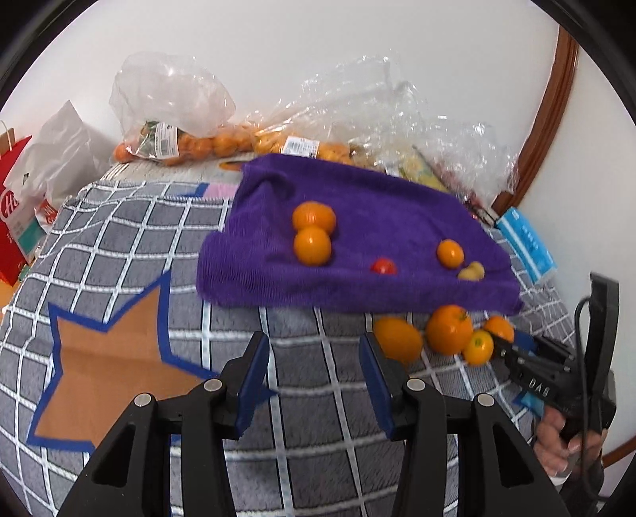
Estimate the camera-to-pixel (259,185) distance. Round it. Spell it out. twenty-three centimetres
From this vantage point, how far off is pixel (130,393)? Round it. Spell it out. eleven centimetres
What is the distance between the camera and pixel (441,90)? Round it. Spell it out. thirty-five centimetres
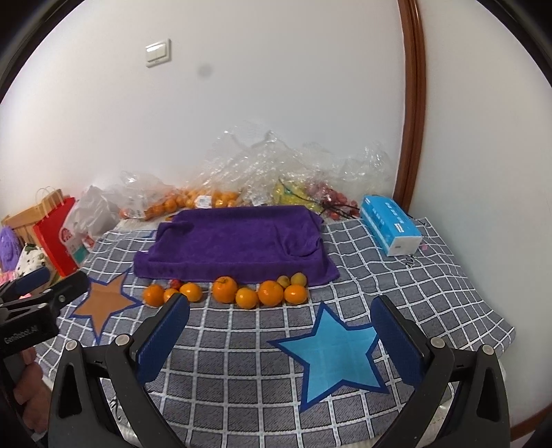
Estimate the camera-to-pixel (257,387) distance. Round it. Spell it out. twenty-one centimetres
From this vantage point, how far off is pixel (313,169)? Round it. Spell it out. fifty centimetres
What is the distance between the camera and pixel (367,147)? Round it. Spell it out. sixty centimetres
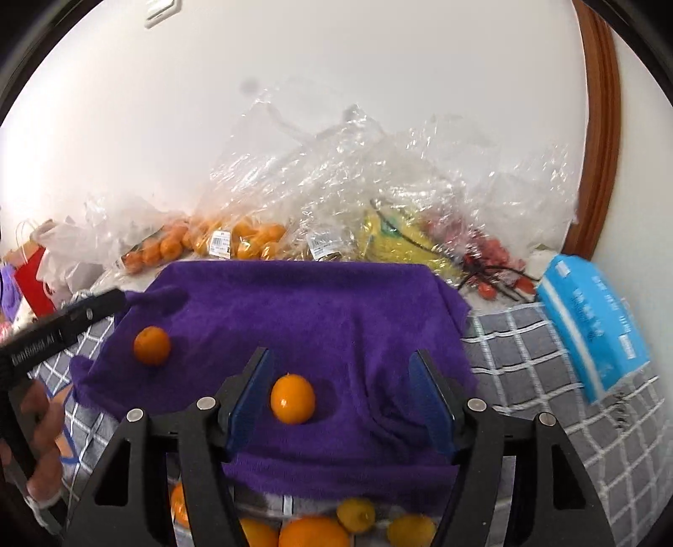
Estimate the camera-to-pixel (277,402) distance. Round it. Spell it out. sixteen centimetres
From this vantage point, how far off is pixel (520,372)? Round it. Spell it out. eighteen centimetres
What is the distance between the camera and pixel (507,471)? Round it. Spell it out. twelve centimetres
